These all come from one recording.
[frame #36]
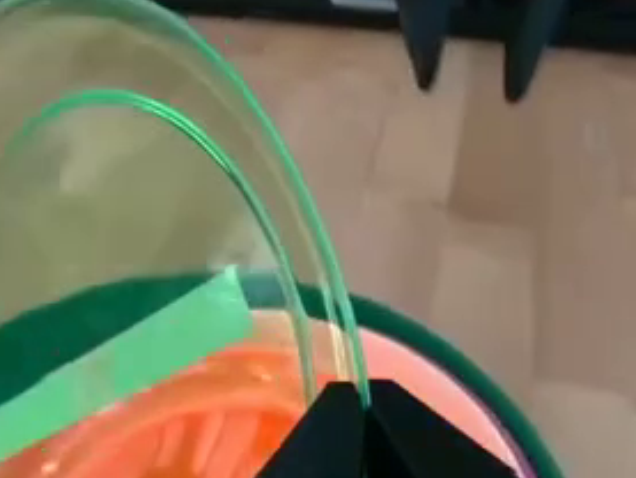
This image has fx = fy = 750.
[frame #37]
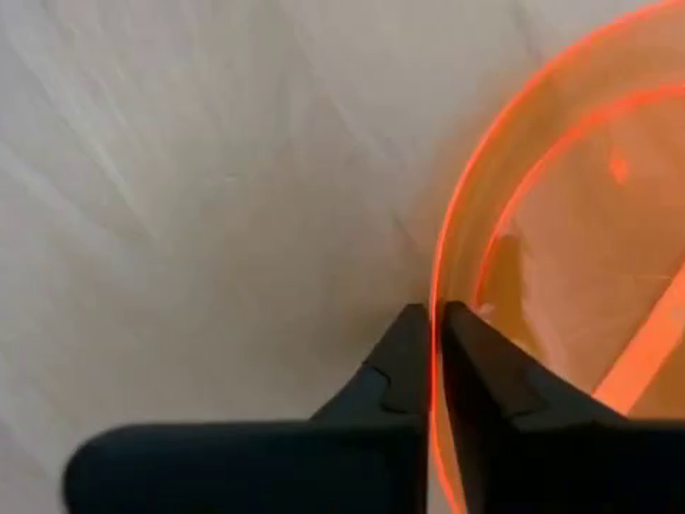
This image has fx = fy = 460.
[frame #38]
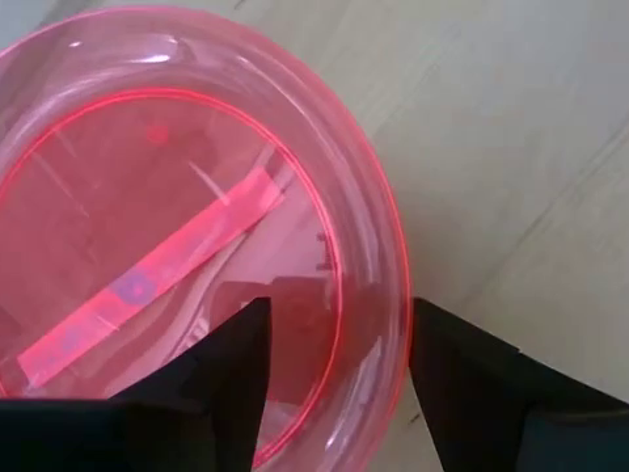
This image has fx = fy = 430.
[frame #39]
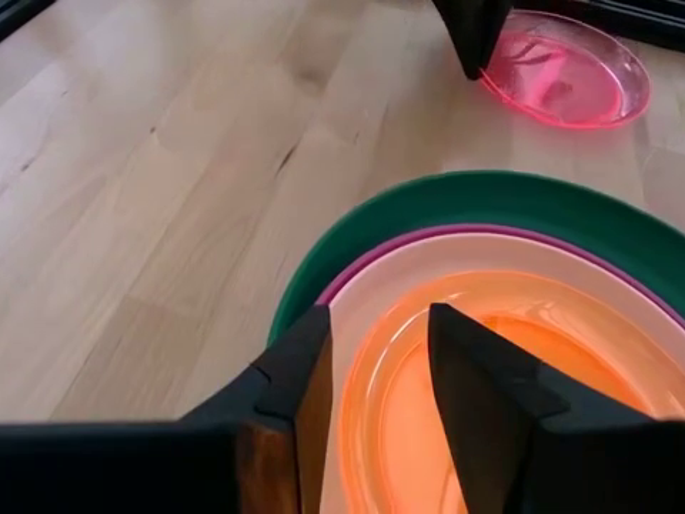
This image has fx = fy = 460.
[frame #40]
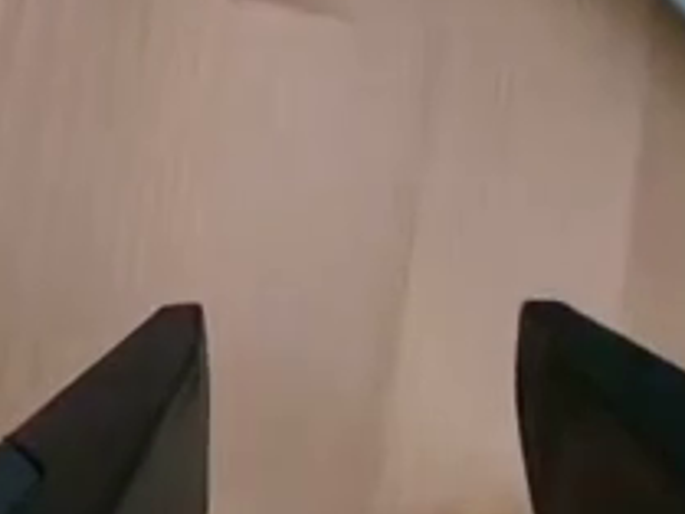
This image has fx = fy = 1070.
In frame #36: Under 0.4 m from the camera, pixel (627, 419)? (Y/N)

Y

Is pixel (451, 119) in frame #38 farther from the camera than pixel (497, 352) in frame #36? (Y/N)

N

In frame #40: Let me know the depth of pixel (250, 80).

around 0.215 m

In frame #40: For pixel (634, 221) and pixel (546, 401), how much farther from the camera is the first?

around 0.131 m

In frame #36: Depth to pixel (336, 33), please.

around 0.565 m

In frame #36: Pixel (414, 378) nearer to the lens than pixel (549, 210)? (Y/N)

Y

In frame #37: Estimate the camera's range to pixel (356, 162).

around 0.102 m

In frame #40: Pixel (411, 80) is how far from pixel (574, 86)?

around 0.036 m

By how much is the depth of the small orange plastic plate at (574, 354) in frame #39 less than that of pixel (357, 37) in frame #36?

0.355 m

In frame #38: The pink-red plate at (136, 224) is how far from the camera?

around 0.130 m

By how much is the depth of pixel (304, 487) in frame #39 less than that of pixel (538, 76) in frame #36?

0.447 m

